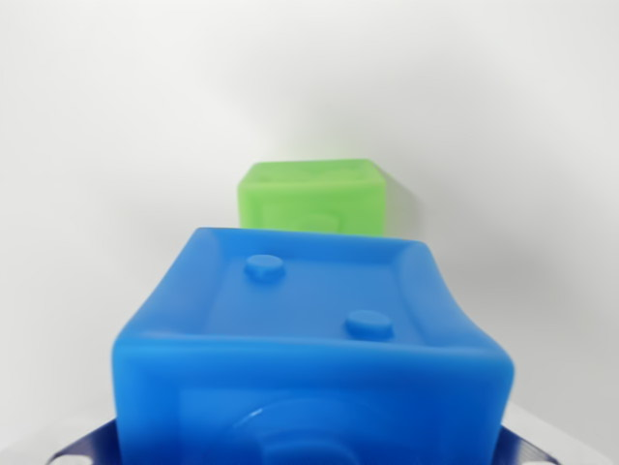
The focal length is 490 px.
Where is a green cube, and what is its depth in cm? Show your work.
Pixel: (330, 196)
Edges: (238, 193), (384, 197)
Size in the image = √((384 - 238)² + (197 - 193)²) = 146 px
True size ≈ 5.3 cm
Distance = focal length × true size / size in the image = 490 × 5.3 / 146 = 17.8 cm
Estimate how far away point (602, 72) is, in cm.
21.4
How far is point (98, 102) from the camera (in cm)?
21.9
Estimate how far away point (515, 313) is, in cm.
24.5
